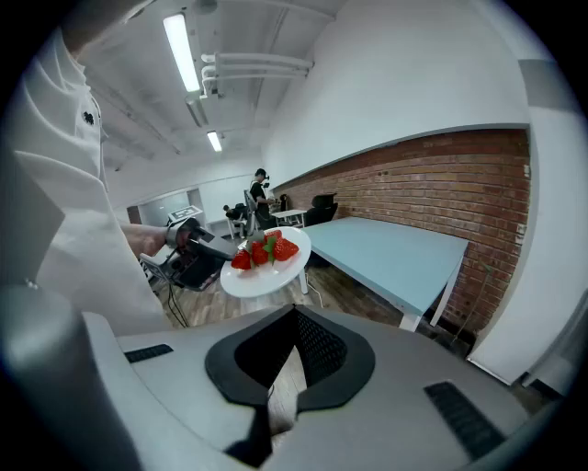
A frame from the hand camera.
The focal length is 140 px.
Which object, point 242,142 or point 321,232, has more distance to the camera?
point 242,142
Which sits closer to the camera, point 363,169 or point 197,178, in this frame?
point 363,169
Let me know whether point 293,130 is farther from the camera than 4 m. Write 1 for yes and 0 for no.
0
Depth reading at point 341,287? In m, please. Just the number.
1.51
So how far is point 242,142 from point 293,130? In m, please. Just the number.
2.63
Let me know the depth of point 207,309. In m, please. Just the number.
1.38
